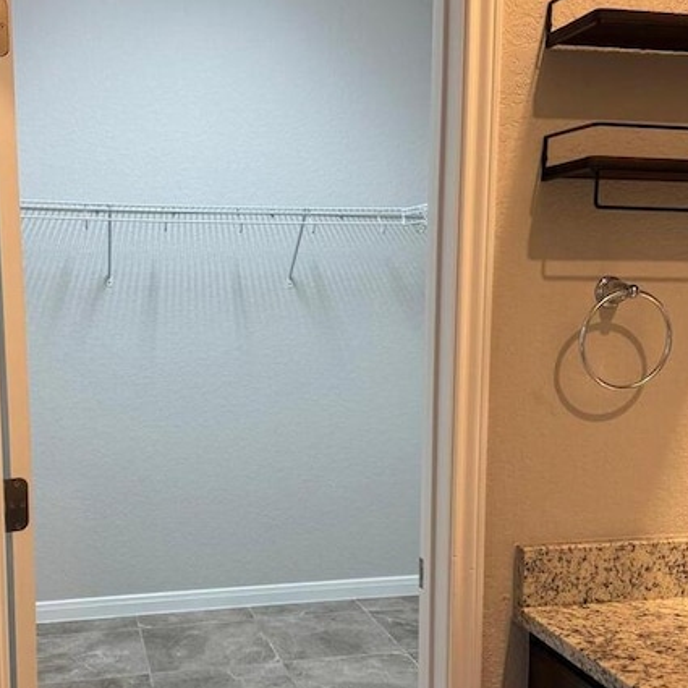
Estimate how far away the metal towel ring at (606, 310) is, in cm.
172.1
